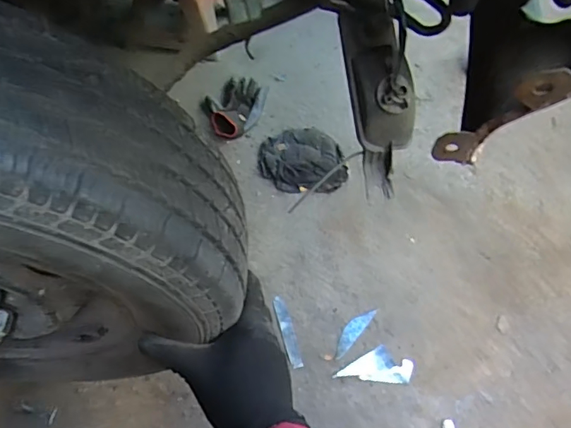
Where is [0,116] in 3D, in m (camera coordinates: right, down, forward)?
(-0.159, -0.054, 0.278)

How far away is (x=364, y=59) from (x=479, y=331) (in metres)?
0.574

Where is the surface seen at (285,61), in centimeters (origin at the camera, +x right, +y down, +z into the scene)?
(-0.1, -37.6, 123.1)

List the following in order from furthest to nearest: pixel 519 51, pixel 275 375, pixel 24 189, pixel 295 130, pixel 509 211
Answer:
pixel 295 130 > pixel 509 211 > pixel 275 375 > pixel 519 51 > pixel 24 189

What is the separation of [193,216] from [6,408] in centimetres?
61.1

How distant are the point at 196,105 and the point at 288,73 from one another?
24.5 centimetres

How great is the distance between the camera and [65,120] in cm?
30.2

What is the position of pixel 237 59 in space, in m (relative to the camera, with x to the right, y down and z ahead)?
(-0.117, -0.379, 1.225)

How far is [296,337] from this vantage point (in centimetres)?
85.1

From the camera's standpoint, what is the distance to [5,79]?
288mm

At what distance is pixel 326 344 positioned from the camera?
0.849 m

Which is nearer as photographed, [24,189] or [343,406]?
[24,189]

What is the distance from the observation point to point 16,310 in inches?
20.26

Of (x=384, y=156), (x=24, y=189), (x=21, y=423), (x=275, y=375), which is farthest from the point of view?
(x=21, y=423)

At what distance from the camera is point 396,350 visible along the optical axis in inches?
33.20

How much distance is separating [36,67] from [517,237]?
902mm

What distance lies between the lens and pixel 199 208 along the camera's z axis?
1.229 feet

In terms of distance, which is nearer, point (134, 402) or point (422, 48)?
point (134, 402)

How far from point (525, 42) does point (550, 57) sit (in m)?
0.027

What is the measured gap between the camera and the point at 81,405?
0.800m

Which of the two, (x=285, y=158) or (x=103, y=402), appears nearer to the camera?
(x=103, y=402)

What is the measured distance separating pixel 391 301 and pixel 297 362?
200 mm

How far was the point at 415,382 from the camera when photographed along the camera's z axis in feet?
2.673
